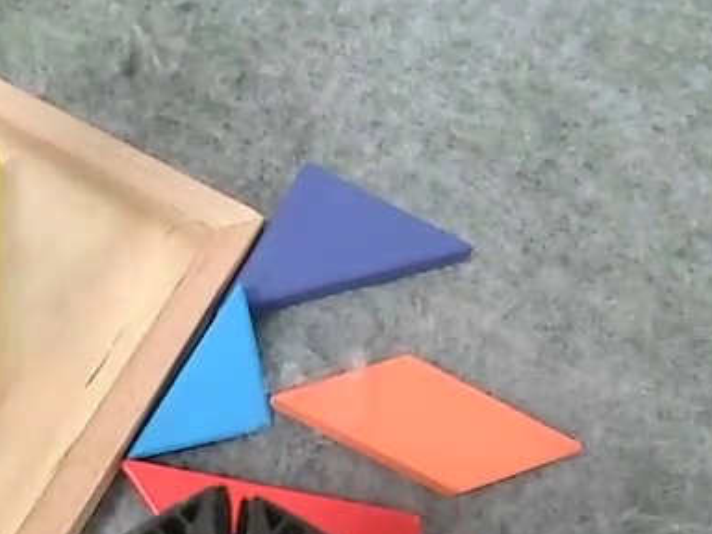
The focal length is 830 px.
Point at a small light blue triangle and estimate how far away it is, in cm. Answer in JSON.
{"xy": [212, 392], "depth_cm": 19.2}
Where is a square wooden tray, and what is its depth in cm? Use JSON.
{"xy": [54, 141], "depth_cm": 21.5}
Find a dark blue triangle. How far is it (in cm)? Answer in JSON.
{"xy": [343, 234], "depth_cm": 21.1}
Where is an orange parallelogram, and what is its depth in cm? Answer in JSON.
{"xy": [427, 421], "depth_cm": 19.5}
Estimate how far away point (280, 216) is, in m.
0.212
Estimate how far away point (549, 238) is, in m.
0.226
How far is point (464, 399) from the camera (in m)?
0.197
